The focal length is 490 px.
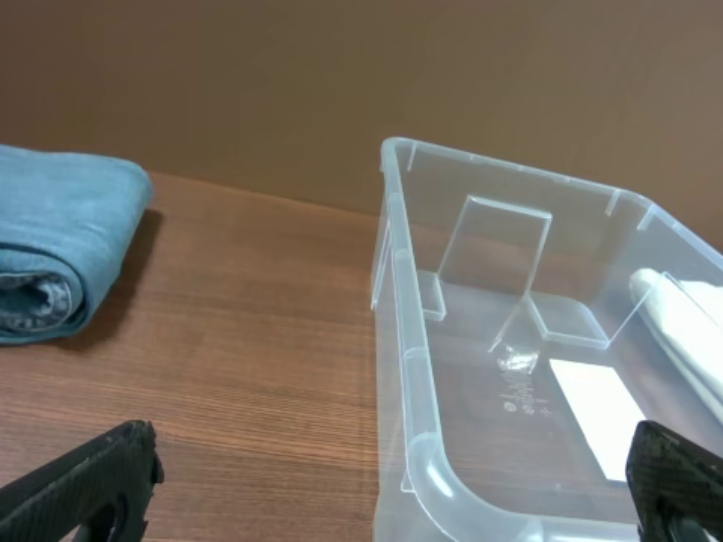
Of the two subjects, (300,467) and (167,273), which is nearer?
(300,467)

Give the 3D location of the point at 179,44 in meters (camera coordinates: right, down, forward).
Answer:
(-0.188, -0.236, 0.521)

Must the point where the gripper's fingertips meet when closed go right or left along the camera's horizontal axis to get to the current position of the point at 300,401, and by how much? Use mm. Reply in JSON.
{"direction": "left", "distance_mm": 47}

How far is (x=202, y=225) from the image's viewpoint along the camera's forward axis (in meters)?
0.511

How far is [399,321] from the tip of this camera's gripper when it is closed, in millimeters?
123

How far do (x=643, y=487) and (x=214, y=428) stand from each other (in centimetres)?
26.1

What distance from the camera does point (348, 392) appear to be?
0.348 metres

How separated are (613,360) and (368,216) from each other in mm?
326

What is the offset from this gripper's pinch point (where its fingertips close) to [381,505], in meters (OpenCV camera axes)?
(0.005, 0.096, 0.174)

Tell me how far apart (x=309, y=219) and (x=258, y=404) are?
290mm

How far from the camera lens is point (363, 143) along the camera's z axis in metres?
0.570

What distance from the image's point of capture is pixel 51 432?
27.7 cm

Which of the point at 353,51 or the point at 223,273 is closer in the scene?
the point at 223,273

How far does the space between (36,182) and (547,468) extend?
450mm

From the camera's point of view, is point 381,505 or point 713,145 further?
point 713,145

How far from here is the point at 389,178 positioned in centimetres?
35.5

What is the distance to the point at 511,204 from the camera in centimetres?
47.0

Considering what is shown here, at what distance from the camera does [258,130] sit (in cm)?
56.6

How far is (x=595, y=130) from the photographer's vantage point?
55.0 cm

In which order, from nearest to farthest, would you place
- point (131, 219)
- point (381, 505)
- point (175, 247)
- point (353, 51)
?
1. point (381, 505)
2. point (131, 219)
3. point (175, 247)
4. point (353, 51)

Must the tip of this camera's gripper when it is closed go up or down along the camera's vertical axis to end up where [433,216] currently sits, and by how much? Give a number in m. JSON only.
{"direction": "up", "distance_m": 0.088}

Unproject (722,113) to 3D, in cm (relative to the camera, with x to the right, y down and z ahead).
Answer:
(41.8, -18.3, 53.3)

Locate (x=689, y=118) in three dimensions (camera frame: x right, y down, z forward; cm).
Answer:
(38.0, -17.8, 53.7)

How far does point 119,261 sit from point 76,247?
0.120ft

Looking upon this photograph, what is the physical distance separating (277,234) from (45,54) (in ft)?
0.998

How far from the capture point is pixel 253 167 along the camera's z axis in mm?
589

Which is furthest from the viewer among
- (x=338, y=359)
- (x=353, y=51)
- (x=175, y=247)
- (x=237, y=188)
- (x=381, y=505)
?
(x=237, y=188)
